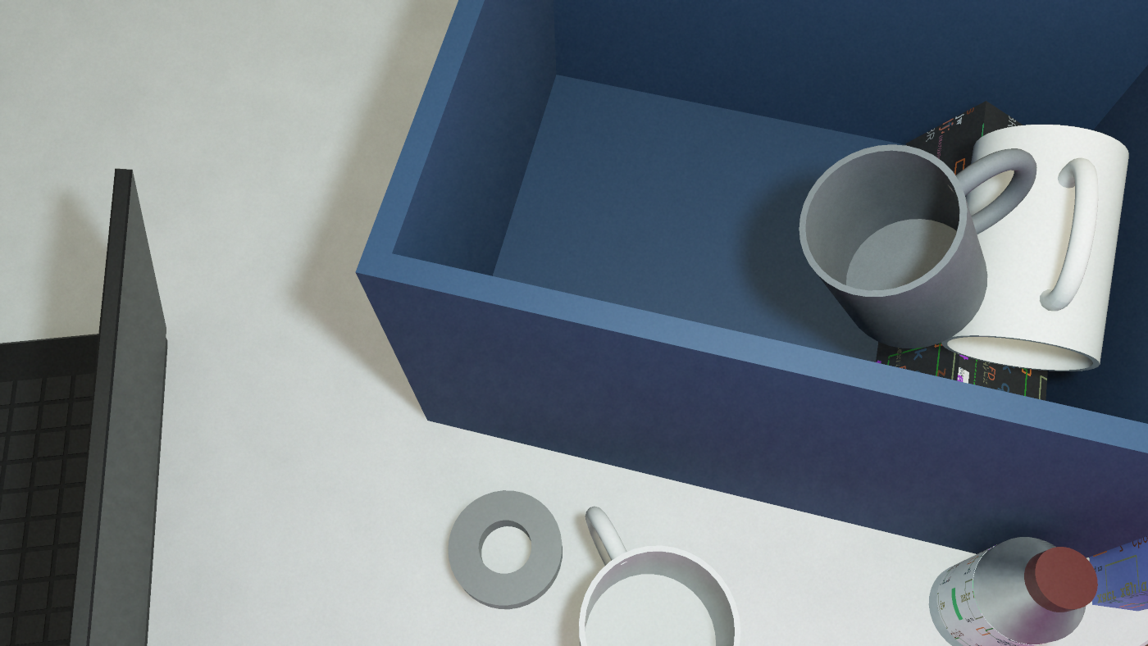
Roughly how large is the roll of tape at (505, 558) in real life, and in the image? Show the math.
Physical span ≈ 7.0 cm
Opposite edges: (505, 490), (505, 608)
Span in the image = 608 − 490 = 118 px
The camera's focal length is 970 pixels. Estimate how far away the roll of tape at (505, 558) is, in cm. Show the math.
Distance = focal length × physical span ÷ span in the image = 970 × 7.0 ÷ 118 = 57.5 cm
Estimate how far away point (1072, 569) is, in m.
0.477
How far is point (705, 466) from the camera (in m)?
0.576
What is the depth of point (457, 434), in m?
0.635
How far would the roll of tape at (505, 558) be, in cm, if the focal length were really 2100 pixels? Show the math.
Distance = focal length × physical span ÷ span in the image = 2100 × 7.0 ÷ 118 = 124.6 cm
